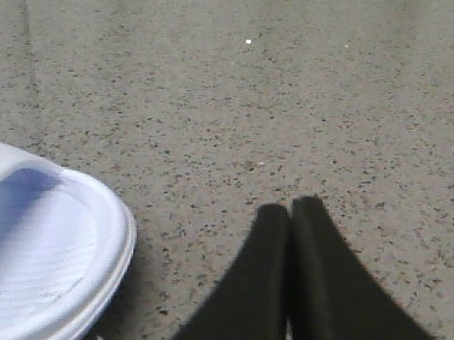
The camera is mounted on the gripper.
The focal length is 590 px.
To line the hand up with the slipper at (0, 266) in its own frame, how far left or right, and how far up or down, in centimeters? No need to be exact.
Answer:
9 cm left / 5 cm down
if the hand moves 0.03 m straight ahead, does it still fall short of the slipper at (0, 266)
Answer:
yes
